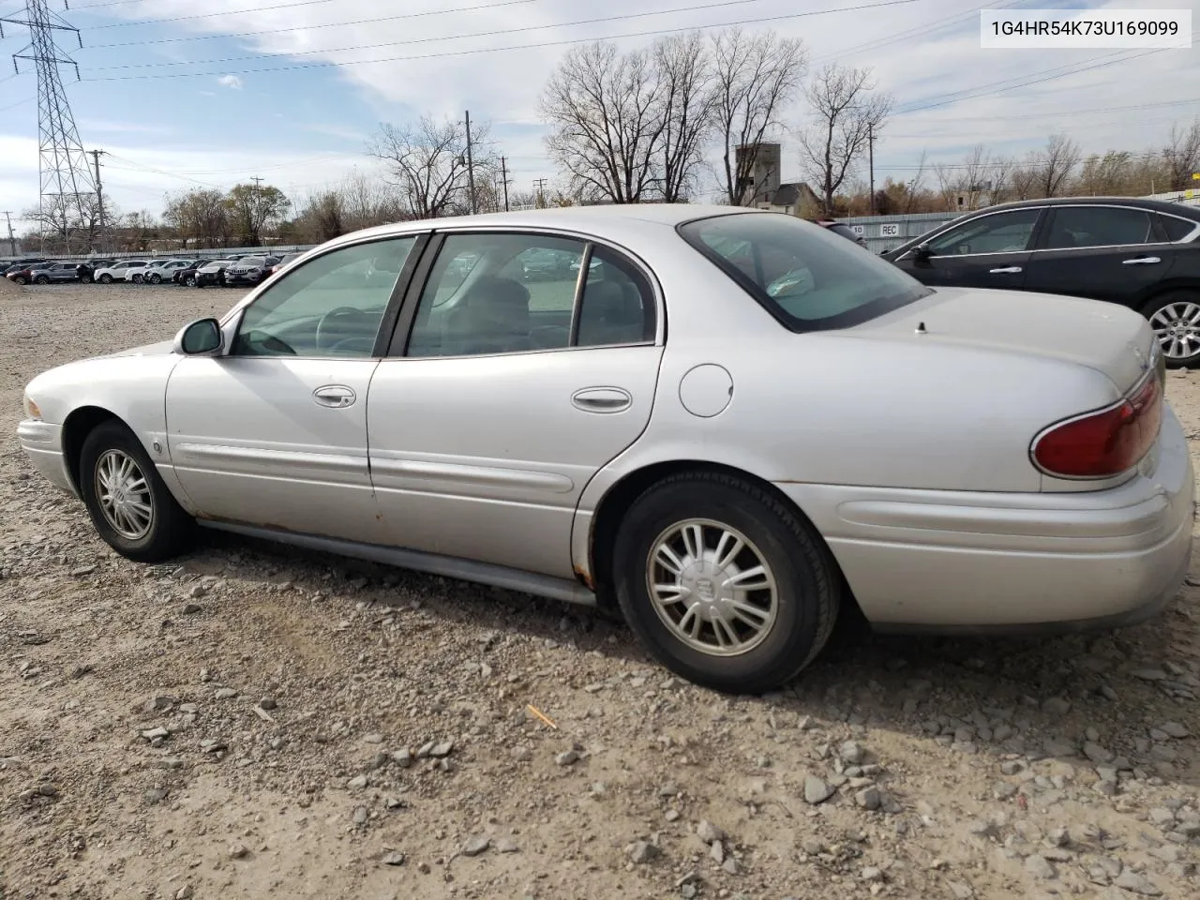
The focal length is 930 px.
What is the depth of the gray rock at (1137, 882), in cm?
206.6
